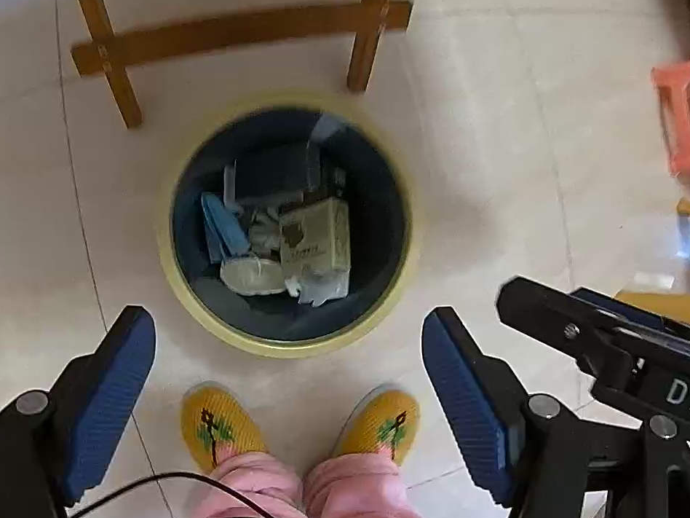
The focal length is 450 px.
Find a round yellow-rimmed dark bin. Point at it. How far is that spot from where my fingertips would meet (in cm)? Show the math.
Where the fingertips would meet: pixel (281, 316), depth: about 13.1 cm
Round yellow-rimmed dark bin: pixel (379, 233), depth: about 46.7 cm
Forward = object depth - fingertip depth = 46.7 - 13.1 = 33.6 cm
Right of the fingertips: about 10.3 cm
Down from the fingertips: about 0.1 cm
Straight-line distance = sqrt(forward^2 + right^2 + down^2) = sqrt(33.6^2 + 10.3^2 + 0.1^2) = 35.1 cm
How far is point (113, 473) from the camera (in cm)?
59.6
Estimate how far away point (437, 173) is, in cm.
67.0
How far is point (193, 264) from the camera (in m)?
0.469
